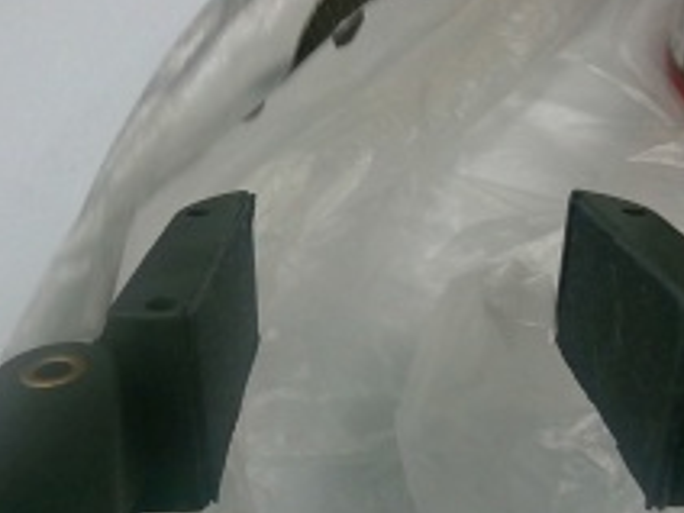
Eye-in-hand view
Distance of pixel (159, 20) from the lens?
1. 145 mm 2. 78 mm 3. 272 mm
3
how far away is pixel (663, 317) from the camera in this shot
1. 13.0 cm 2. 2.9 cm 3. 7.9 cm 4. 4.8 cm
3
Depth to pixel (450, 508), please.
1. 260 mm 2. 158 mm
2
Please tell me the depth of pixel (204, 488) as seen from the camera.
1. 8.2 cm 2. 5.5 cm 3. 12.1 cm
1
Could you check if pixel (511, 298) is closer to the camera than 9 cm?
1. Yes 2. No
2
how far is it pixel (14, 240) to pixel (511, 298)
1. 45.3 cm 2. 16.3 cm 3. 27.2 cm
2
